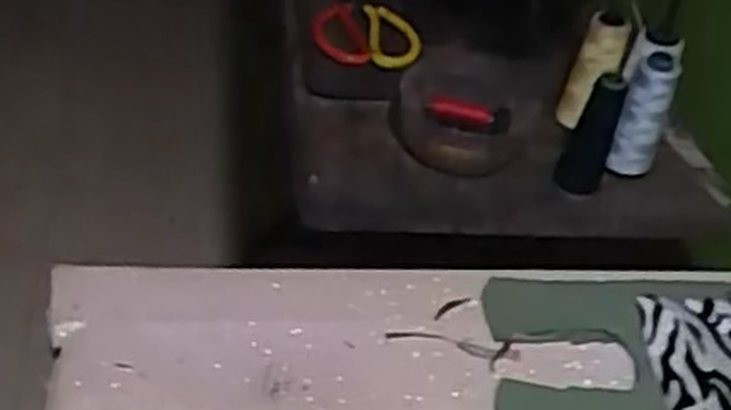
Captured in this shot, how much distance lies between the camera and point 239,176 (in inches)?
64.92

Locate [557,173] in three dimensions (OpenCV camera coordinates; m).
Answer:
(0.172, -0.028, 0.899)

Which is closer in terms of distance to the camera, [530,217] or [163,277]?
[163,277]

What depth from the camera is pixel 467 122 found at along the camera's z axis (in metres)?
0.896

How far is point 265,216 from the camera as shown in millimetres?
1611

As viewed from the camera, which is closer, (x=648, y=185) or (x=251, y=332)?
(x=251, y=332)

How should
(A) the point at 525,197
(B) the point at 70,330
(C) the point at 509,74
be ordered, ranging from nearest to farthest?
(B) the point at 70,330
(A) the point at 525,197
(C) the point at 509,74

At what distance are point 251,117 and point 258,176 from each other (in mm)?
106

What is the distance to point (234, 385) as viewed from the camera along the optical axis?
2.165 ft

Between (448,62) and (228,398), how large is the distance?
454 millimetres

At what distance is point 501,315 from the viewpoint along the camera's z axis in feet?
2.396

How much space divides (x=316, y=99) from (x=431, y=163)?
0.427 feet

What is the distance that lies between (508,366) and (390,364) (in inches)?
3.35

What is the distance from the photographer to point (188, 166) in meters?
1.727

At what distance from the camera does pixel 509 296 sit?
29.41 inches

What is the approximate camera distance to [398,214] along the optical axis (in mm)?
853

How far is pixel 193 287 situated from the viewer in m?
0.719

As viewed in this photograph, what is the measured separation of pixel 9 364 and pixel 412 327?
103.9cm

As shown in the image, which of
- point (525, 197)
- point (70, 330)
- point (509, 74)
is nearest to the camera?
point (70, 330)

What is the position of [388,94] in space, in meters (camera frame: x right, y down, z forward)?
(0.021, -0.106, 0.946)

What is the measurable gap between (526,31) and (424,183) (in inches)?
12.82

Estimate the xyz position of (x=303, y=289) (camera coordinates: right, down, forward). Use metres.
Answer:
(-0.047, 0.064, 0.730)

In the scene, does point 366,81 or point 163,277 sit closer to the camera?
point 163,277
